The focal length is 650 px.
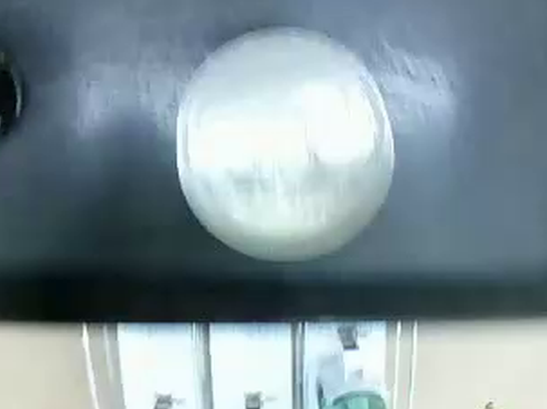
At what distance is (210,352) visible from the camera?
1.651ft

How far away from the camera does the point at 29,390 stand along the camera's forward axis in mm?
514

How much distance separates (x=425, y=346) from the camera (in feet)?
1.70

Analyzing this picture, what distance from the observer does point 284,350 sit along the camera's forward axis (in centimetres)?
50.6

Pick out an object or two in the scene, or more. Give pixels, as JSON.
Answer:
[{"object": "Pocari Sweat can", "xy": [286, 145]}]

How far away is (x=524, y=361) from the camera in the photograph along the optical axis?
524mm

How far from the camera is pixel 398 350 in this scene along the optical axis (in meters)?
0.52

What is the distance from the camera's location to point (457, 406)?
53.0cm

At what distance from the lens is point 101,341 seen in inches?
19.91
